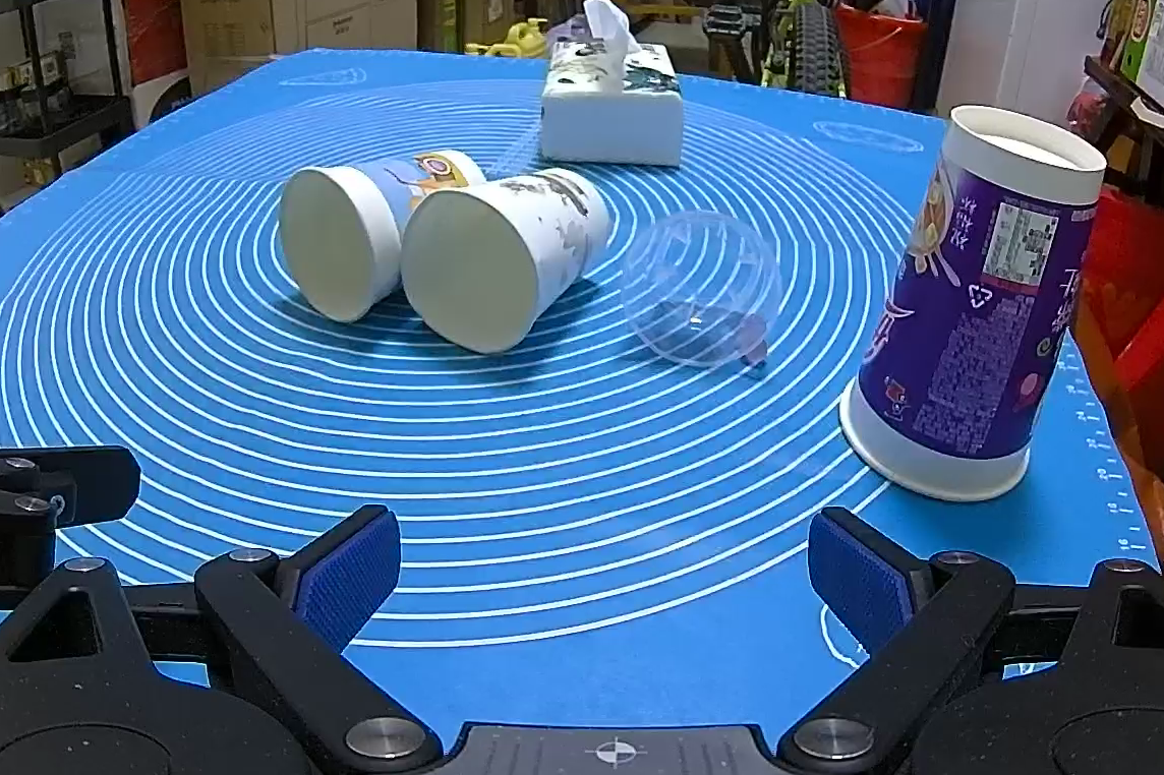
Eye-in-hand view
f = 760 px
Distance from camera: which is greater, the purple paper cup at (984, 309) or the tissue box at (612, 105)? the tissue box
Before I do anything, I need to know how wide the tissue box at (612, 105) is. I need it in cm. 8.5 centimeters
